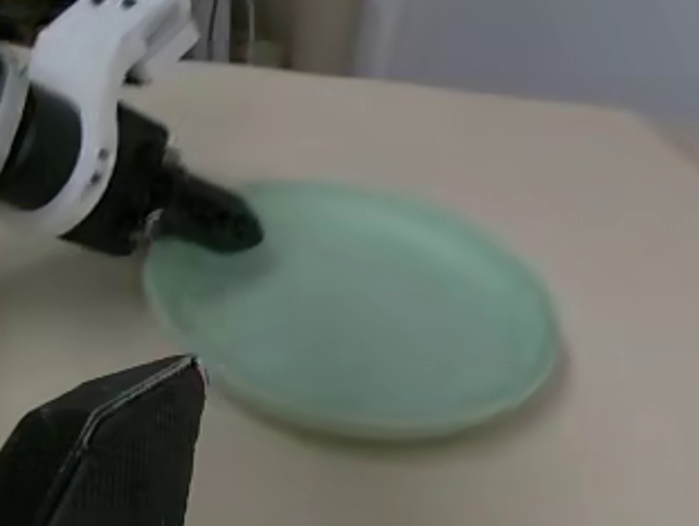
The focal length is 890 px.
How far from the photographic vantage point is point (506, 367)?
1.377 feet

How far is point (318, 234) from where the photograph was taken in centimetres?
49.1

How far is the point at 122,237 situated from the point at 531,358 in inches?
7.73

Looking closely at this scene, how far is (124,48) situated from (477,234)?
0.219 meters

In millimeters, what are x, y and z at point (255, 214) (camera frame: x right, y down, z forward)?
(-46, -24, 455)

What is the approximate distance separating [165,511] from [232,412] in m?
0.278

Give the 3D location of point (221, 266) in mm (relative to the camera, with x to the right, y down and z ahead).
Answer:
(-62, 2, 445)

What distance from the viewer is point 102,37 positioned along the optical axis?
15.08 inches

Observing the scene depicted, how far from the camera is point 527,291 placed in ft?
1.539

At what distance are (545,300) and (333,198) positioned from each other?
134mm

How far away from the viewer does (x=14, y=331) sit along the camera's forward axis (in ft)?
1.253

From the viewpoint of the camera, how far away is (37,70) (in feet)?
1.233

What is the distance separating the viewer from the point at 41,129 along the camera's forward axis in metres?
0.350

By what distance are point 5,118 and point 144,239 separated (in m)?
0.113

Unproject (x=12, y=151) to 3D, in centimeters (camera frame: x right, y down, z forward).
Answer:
(-12.4, -4.1, 34.4)

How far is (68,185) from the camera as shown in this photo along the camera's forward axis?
1.189 feet

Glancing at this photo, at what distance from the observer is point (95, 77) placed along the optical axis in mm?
371
